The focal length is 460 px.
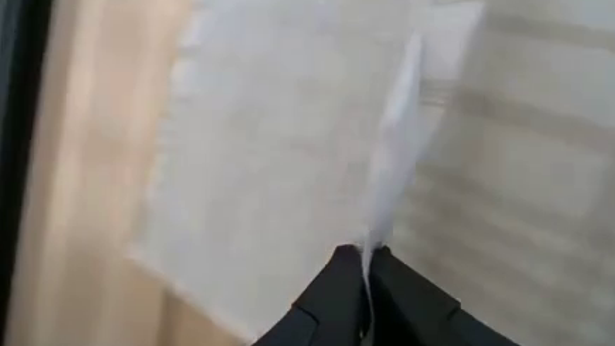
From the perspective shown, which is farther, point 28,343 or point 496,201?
point 28,343

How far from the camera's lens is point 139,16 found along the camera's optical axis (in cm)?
23.8

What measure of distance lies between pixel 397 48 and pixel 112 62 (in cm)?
16.4

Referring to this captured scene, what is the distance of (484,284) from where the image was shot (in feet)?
0.454

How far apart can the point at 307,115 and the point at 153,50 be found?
0.333ft

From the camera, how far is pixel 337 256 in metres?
0.100

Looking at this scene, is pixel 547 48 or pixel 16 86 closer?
pixel 547 48

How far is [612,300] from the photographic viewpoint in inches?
4.75

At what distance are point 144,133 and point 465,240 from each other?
0.534 ft

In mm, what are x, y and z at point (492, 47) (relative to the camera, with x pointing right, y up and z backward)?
(57, 39, -143)

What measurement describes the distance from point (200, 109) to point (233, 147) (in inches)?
1.10

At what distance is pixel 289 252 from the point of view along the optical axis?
17.7 centimetres

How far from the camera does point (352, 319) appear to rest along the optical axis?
69 mm

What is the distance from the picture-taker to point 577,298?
125mm

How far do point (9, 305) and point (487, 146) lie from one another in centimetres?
30.1

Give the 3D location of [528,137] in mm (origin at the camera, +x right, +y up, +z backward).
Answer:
(65, 10, -135)

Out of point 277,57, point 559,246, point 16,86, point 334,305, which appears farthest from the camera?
point 16,86

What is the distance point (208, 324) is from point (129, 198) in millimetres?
80

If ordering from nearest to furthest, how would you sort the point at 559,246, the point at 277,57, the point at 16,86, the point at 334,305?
the point at 334,305 < the point at 559,246 < the point at 277,57 < the point at 16,86

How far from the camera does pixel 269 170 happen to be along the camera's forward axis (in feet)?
0.607

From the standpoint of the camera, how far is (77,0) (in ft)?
0.885

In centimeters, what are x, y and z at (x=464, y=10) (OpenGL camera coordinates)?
(5.0, 5.2, -14.8)
